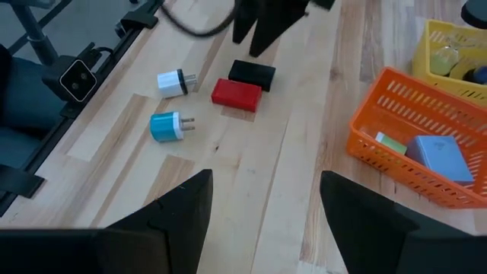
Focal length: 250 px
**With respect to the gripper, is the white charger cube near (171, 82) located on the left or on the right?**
Left

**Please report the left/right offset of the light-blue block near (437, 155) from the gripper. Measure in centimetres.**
Right: 20.4 centimetres

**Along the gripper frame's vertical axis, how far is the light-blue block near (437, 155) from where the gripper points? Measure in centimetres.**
Down: 5.7 centimetres

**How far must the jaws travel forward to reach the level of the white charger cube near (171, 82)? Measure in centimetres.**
23.8 centimetres

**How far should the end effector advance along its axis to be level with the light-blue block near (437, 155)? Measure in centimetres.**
15.2 centimetres

